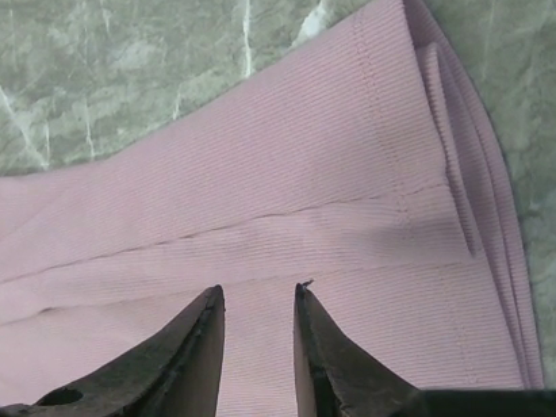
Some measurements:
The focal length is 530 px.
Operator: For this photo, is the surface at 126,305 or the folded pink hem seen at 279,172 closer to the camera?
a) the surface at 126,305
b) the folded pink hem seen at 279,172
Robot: b
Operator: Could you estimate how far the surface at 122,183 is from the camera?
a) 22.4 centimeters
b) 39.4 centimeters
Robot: a
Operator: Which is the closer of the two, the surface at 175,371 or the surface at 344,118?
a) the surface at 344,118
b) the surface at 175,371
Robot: b
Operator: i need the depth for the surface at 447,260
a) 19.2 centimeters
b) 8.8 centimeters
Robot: a
